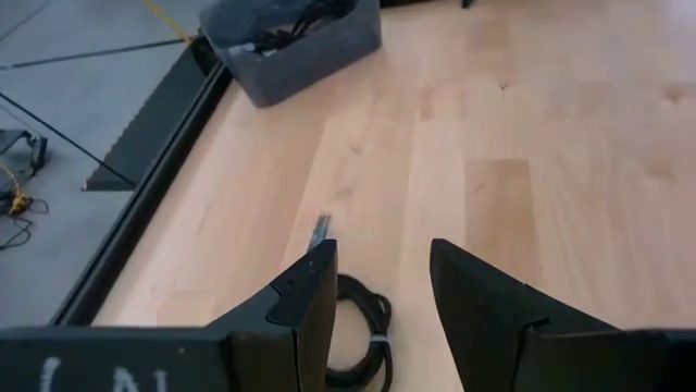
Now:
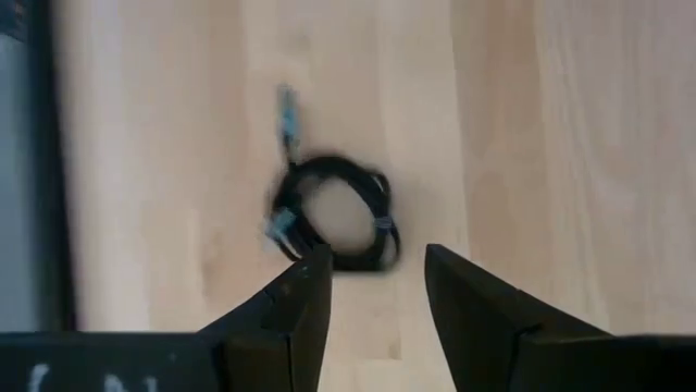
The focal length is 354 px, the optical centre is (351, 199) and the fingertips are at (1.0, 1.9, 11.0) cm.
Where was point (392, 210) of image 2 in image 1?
[389, 333]
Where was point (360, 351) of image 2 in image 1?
out of view
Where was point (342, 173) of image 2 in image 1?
[353, 296]
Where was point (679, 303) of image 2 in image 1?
out of view
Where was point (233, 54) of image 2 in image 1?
[293, 194]
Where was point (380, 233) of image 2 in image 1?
[372, 348]
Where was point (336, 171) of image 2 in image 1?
[350, 293]
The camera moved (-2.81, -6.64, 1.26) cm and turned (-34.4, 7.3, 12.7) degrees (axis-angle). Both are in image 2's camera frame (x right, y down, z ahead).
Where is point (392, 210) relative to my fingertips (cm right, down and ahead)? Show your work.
Same point in image 1: (389, 333)
Lens distortion: small
Corrected for the turn = (389, 333) rotated by (34.4, -7.3, -12.7) degrees = (346, 108)
Parallax in y = 108 − 210 = -102 px
Pixels from centre = 108 − 199 = -91 px
Depth = (focal length × move down − pixels from centre × move ahead) / parallax = (354 × (-6.64) − (-91) × 1.26) / (-102) = (-2350.56 − (-114.66)) / (-102) = -2235.9 / (-102) = 21.9 cm
Right of the camera = (x − centre x) × depth / focal length = (392 − 351) × 21.9 / 354 = 2.5 cm
Down from the camera = (y − centre y) × depth / focal length = (210 − 199) × 21.9 / 354 = 0.7 cm
From the fingertips = (right, down, depth) − fingertips = (2.5, 0.7, 21.9) − (1.0, 1.9, 11.0) = (1.5, -1.2, 10.9) cm
Between the fingers? no
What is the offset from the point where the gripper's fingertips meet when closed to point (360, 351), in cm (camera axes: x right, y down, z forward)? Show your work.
Same point in image 1: out of view, so can't triangulate
Depth by eye ≈ 23.6 cm
Right of the camera = (x − centre x) × depth / focal length = (360 − 351) × 23.6 / 354 = 0.6 cm
Down from the camera = (y − centre y) × depth / focal length = (351 − 199) × 23.6 / 354 = 10.1 cm
From the fingertips = (right, down, depth) − fingertips = (0.6, 10.1, 23.6) − (1.0, 1.9, 11.0) = (-0.4, 8.2, 12.6) cm
Between the fingers? no
